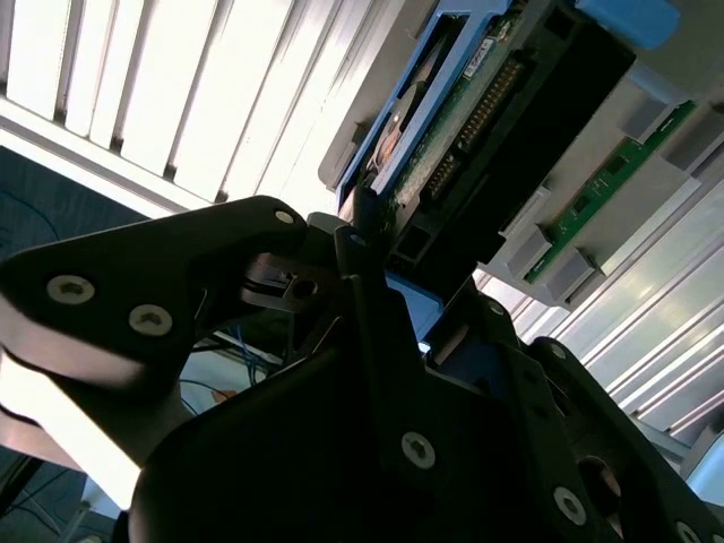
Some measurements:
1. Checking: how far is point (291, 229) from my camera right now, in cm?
Point (291, 229) has a depth from the camera of 10.9 centimetres.
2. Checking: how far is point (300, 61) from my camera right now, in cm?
Point (300, 61) has a depth from the camera of 27.0 centimetres.
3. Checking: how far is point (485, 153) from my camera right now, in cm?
Point (485, 153) has a depth from the camera of 11.0 centimetres.
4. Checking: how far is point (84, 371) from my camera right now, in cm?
Point (84, 371) has a depth from the camera of 6.5 centimetres.
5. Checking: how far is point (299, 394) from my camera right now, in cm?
Point (299, 394) has a depth from the camera of 7.4 centimetres.
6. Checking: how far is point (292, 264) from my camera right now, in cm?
Point (292, 264) has a depth from the camera of 10.7 centimetres.
